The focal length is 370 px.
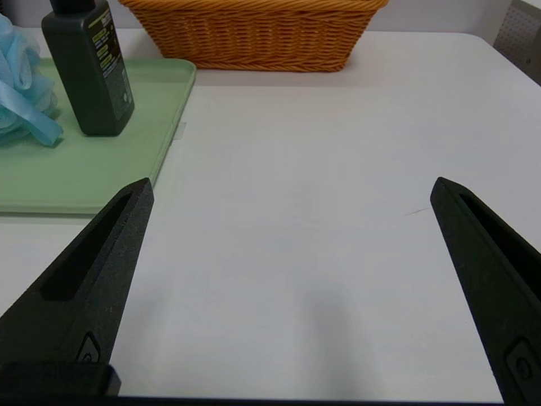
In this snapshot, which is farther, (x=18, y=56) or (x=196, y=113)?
(x=196, y=113)

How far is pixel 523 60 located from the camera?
0.841 metres

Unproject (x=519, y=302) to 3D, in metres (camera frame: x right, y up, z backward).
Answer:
(0.051, -0.020, -0.076)

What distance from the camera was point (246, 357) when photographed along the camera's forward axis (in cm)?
18.9

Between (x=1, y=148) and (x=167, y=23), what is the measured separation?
214 mm

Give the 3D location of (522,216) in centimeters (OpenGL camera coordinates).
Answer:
(18.4, -1.0, -27.2)

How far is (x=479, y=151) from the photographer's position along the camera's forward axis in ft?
1.095

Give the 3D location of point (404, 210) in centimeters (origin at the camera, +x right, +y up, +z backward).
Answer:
(10.0, -0.5, -27.5)

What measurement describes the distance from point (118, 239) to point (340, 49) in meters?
0.409

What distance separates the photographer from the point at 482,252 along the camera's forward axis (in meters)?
0.090

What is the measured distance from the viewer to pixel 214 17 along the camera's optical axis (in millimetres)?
392

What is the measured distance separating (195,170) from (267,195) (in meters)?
0.067

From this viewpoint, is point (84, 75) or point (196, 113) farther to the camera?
point (196, 113)

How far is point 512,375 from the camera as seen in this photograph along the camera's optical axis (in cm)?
7.7

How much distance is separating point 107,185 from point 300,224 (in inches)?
6.04

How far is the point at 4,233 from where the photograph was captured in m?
0.248

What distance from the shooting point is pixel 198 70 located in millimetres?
459

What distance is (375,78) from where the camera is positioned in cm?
44.7

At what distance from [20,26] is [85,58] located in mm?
434

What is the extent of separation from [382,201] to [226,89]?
9.12 inches

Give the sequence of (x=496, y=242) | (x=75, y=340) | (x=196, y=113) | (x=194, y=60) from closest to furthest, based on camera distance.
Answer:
(x=75, y=340) < (x=496, y=242) < (x=196, y=113) < (x=194, y=60)

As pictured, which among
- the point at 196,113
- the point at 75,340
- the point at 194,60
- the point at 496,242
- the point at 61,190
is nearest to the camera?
the point at 75,340

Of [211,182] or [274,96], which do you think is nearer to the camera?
[211,182]
